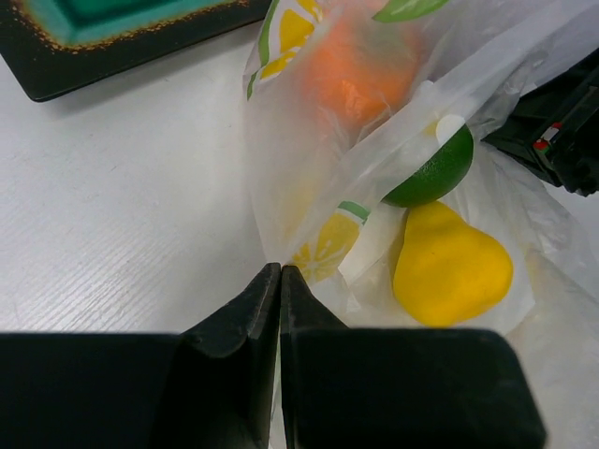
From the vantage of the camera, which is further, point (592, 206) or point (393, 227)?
point (592, 206)

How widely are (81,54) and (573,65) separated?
0.311 m

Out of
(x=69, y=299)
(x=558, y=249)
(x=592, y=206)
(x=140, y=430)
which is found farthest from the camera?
(x=592, y=206)

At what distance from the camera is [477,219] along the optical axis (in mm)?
289

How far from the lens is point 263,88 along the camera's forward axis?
226 mm

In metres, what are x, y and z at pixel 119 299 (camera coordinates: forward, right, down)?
(0.210, -0.102, 0.040)

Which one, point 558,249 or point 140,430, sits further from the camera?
point 558,249

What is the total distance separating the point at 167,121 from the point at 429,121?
0.530 ft

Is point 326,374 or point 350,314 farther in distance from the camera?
point 350,314

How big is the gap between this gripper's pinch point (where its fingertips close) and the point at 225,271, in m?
0.093

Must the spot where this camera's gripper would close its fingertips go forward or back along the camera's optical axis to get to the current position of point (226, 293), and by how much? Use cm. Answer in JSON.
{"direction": "forward", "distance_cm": 8.2}

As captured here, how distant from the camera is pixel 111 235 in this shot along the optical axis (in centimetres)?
21.4

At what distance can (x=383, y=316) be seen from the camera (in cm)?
25.0

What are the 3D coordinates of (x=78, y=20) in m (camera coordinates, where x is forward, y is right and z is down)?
(0.212, -0.128, -0.123)

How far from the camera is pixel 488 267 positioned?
22.5 cm

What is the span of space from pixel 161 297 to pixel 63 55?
14.7 cm

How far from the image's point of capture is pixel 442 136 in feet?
0.528

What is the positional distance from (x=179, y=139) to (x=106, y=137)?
0.043 metres

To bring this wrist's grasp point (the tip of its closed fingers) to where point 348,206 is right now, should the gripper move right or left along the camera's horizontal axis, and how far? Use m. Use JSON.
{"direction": "right", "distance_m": 0.028}

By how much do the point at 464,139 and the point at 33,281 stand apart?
26.4cm

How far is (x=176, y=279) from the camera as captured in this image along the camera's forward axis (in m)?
0.222

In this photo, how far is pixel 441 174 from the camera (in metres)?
0.224

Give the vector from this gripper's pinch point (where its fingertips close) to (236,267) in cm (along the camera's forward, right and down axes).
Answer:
(8.6, -3.3, 0.7)

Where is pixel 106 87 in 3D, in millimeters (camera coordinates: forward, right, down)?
(225, -118, -89)

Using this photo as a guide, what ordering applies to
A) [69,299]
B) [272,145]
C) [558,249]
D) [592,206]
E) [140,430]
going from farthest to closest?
[592,206] > [558,249] > [272,145] > [69,299] > [140,430]

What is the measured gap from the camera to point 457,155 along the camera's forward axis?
0.224 m

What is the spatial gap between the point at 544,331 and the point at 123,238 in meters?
0.335
